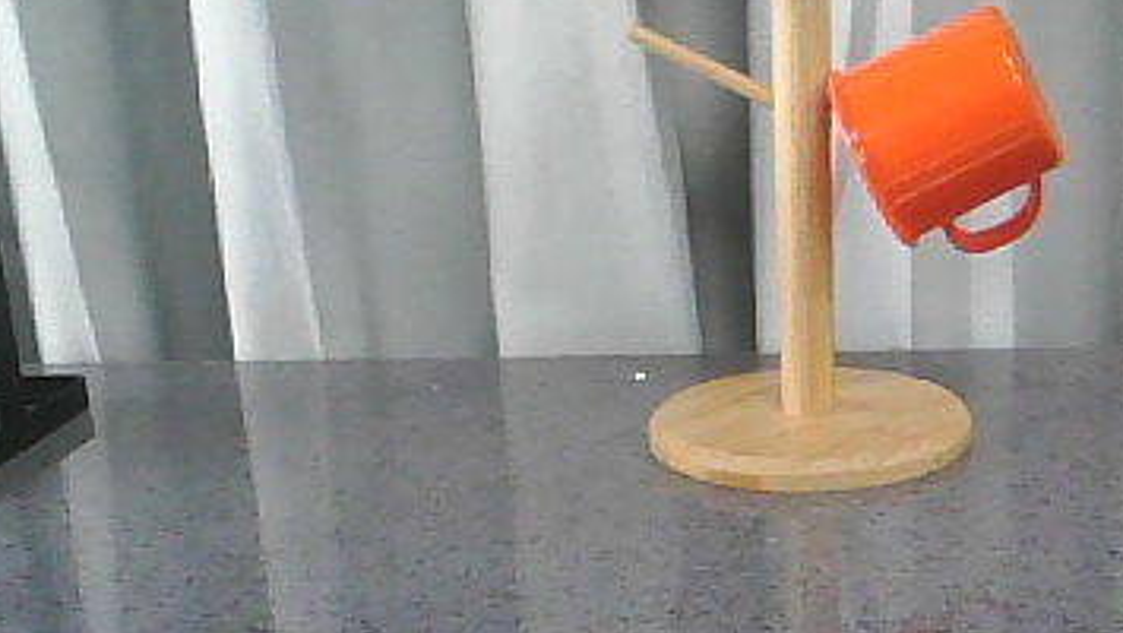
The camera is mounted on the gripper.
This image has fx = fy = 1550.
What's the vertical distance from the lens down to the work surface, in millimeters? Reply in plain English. The camera is 204mm above the work surface.
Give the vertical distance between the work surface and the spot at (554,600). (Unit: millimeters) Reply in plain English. Measured up from the work surface, the spot at (554,600) is at 0mm.
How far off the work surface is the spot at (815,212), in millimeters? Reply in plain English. Measured up from the work surface, the spot at (815,212) is at 94mm.
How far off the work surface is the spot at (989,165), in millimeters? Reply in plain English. Relative to the work surface, the height of the spot at (989,165) is 115mm.
